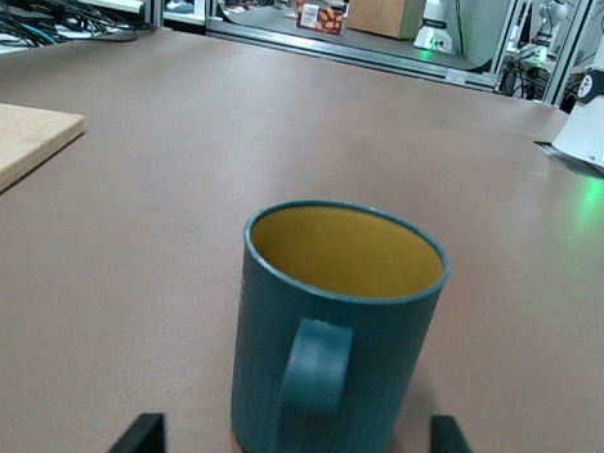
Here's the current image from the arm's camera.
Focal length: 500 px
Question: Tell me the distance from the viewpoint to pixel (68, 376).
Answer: 23.9 centimetres

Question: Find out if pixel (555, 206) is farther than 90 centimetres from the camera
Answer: nope

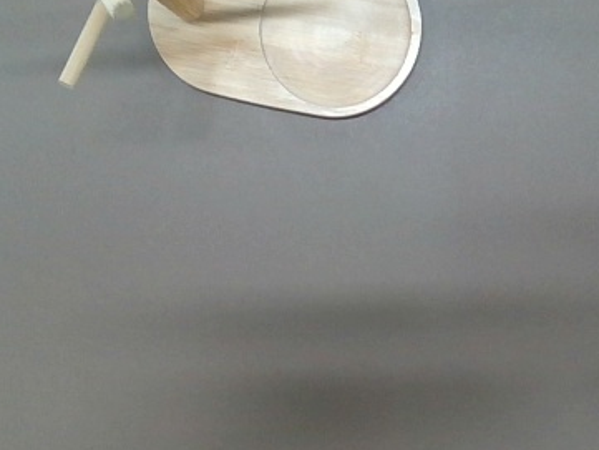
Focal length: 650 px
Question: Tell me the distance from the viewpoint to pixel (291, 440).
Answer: 56.0 centimetres

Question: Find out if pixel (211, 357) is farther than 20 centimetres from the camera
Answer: yep

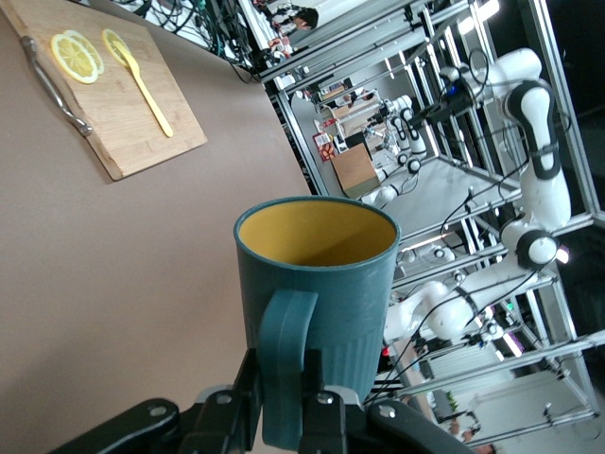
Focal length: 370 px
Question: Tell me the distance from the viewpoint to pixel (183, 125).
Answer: 68.6 centimetres

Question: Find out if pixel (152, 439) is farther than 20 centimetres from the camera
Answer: nope

